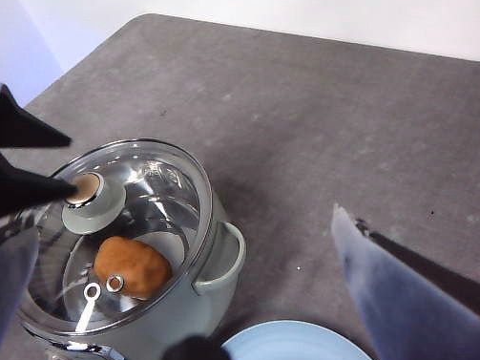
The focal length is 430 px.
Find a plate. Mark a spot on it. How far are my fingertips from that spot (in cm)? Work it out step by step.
Where the fingertips would meet: at (189, 226), depth ≈ 13.4 cm
Plate: at (291, 347), depth ≈ 43.6 cm
Ahead = object depth - fingertip depth = 43.6 - 13.4 = 30.2 cm
Right of the fingertips ≈ 10.3 cm
Down from the fingertips ≈ 18.0 cm
Straight-line distance = √(ahead² + right² + down²) = √(30.2² + 10.3² + 18.0²) = 36.6 cm
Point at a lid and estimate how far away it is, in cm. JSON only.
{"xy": [161, 182], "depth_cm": 53.6}
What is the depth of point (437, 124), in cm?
58.3
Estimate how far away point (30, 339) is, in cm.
54.4
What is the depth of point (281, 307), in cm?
47.9
